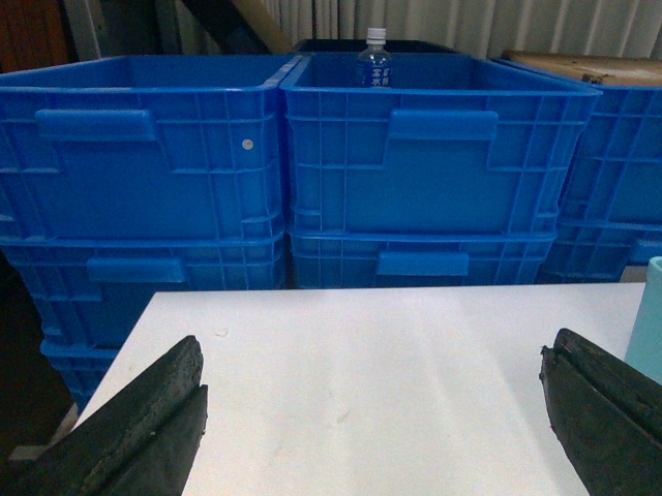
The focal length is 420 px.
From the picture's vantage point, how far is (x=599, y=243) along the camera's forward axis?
525 mm

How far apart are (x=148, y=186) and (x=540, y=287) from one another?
0.45 meters

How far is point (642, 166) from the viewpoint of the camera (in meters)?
0.48

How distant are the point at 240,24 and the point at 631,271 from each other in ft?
3.60

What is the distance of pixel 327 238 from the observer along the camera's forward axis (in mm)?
474

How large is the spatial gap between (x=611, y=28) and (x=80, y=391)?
1.84 metres

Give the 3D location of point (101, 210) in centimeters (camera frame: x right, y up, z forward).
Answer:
(-24.7, 5.1, 43.2)

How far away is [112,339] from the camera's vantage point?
1.732ft

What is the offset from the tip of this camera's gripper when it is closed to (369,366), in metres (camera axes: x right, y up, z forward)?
(0.019, -0.075, 0.278)

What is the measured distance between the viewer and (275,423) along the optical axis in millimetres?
323

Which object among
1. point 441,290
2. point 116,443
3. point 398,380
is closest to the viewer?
point 116,443

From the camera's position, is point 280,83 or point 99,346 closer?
point 280,83

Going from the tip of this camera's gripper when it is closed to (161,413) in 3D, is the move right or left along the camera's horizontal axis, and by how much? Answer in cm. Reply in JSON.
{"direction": "left", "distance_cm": 4.3}

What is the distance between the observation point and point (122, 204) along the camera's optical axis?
1.408 ft

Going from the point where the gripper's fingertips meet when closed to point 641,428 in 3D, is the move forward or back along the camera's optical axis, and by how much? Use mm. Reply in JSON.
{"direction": "back", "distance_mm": 26}

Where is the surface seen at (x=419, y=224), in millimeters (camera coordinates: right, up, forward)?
(91, 39, 476)

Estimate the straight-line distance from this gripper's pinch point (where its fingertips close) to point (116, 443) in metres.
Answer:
0.06

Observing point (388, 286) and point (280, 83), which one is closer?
point (280, 83)

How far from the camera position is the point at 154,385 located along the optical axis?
0.08 meters

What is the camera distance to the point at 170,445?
0.08m

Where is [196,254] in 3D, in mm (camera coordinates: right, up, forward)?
(-159, 4, 463)

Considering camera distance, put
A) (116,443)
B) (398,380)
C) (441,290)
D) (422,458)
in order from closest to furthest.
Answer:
(116,443) < (422,458) < (398,380) < (441,290)

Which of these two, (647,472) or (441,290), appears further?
(441,290)

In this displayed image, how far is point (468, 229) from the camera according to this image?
1.577 ft

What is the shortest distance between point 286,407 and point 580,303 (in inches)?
13.46

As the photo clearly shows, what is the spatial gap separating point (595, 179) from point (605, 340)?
198mm

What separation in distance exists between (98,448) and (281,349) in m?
0.34
